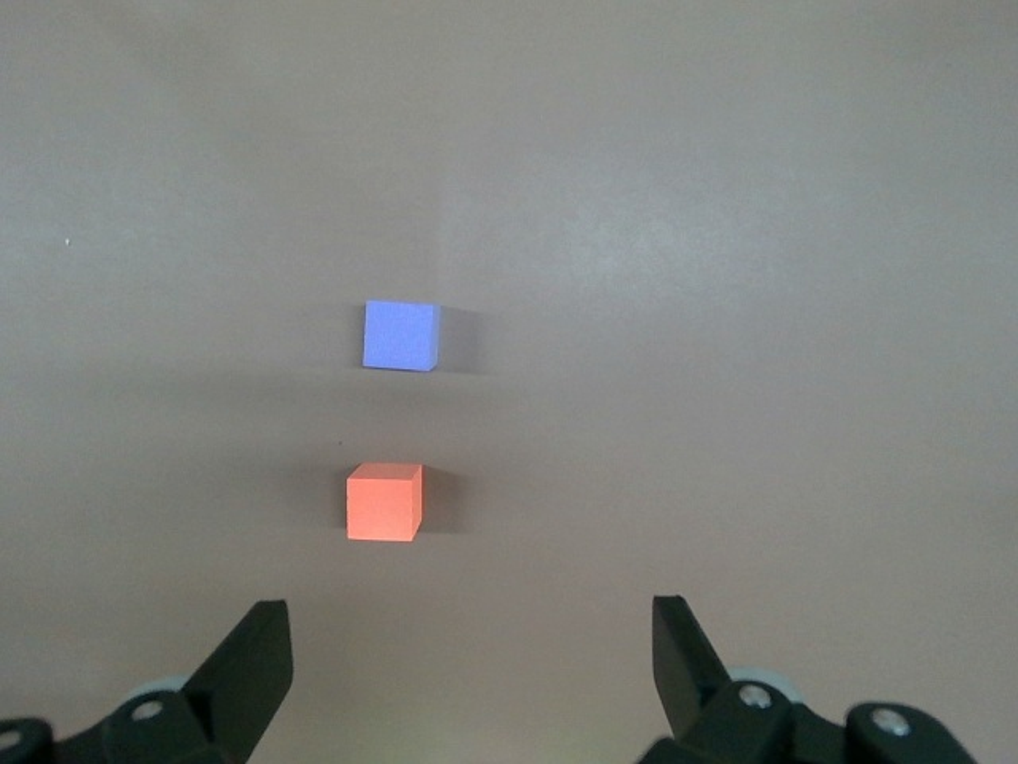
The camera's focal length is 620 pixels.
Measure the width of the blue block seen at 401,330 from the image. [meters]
0.066

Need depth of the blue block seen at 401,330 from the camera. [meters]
0.555

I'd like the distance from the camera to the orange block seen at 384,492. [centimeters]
57.9

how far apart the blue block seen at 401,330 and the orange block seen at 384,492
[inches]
6.1

